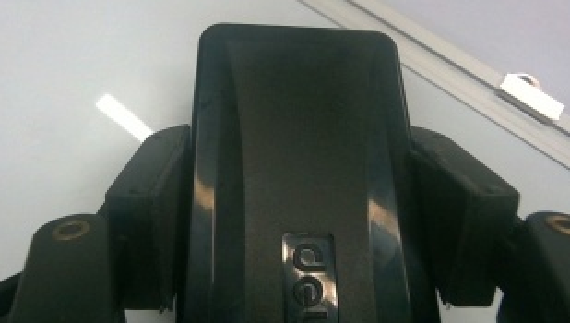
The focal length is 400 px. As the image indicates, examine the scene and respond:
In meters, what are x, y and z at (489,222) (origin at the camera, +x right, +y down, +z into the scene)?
(0.035, 0.010, 0.070)

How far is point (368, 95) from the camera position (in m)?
0.092

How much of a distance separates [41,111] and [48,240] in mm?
64

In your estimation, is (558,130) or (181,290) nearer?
(181,290)

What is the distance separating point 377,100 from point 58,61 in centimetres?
9.5

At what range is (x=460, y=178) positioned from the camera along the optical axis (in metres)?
0.073

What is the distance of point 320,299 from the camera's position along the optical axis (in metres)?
0.072

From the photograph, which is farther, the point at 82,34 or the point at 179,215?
the point at 82,34

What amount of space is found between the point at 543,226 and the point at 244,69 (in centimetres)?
6.6

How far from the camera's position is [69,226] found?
66 millimetres

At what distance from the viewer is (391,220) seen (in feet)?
0.264

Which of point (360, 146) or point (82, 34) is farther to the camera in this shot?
point (82, 34)

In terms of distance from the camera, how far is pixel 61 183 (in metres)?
0.104

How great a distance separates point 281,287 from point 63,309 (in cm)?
3.6

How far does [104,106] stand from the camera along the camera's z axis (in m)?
0.114

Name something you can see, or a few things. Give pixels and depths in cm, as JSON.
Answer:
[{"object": "small white clip", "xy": [530, 95], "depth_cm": 12.9}, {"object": "black eraser", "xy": [296, 104], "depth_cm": 8.9}]

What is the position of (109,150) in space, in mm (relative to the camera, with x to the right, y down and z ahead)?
(-49, -3, 109)

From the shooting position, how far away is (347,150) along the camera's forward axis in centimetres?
8.5
